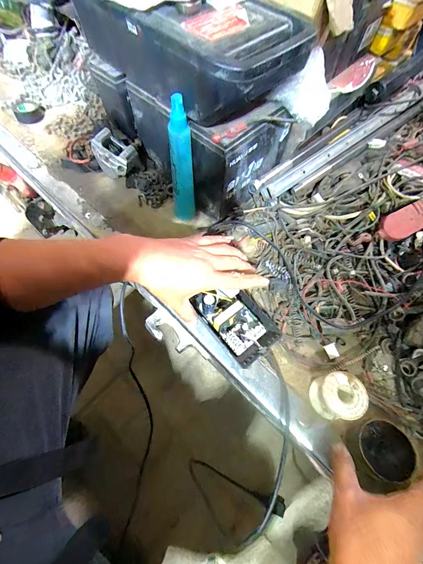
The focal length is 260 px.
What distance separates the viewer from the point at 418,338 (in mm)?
363

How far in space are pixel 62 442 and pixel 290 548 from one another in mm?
522

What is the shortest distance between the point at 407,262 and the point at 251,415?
0.459m

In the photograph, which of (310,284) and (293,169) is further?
(293,169)

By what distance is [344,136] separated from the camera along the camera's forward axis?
0.525m

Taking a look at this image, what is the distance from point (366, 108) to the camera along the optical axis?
1.896 ft

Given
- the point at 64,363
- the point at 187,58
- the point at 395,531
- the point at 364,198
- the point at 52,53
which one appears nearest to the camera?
the point at 395,531

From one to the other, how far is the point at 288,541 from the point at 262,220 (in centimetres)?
65.0

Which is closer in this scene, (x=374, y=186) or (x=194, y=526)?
(x=374, y=186)

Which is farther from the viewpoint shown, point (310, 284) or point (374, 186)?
point (374, 186)

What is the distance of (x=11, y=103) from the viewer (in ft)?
1.913

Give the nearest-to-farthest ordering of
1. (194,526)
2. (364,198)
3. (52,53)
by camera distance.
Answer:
1. (364,198)
2. (194,526)
3. (52,53)

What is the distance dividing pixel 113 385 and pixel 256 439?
36.1 cm

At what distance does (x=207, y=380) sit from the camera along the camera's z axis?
2.189ft

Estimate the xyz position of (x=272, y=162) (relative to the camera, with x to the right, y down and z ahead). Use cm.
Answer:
(11.4, -22.2, 48.9)

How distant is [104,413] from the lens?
1.999 feet

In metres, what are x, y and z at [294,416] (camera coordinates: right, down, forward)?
(0.112, 0.182, 0.354)

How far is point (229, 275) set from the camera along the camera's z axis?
0.323 m

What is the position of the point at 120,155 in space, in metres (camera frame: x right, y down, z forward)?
(-0.171, -0.238, 0.492)

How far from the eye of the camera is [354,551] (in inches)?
9.07

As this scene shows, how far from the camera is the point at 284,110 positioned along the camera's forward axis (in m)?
0.398

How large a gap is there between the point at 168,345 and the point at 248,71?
1.921 ft

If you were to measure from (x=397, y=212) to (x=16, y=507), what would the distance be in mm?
650
